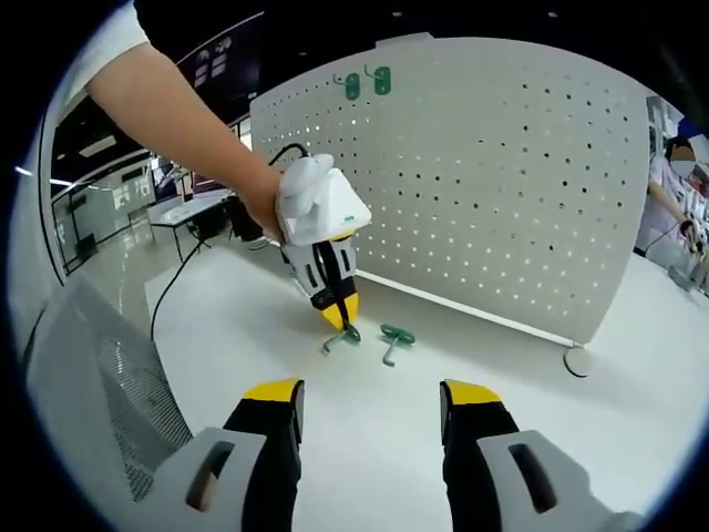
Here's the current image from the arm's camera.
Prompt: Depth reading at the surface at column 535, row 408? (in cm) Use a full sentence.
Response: The camera is separated from the surface at column 535, row 408 by 16.9 cm.

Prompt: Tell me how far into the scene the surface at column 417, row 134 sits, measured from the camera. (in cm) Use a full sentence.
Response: Along the camera's viewing axis, the surface at column 417, row 134 is 25.2 cm out.

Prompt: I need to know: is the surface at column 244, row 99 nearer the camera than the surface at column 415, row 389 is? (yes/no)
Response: No

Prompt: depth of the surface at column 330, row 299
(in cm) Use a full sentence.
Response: In this image, the depth of the surface at column 330, row 299 is roughly 26.4 cm.

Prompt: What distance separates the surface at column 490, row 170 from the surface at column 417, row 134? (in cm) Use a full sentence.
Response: The segment joining the surface at column 490, row 170 and the surface at column 417, row 134 has a length of 10.0 cm.

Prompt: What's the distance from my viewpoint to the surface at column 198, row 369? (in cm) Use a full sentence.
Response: From where the picture was taken, the surface at column 198, row 369 is about 22.2 cm away.

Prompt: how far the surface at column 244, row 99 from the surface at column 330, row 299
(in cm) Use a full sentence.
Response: distance from the surface at column 244, row 99 to the surface at column 330, row 299 is roughly 67.1 cm

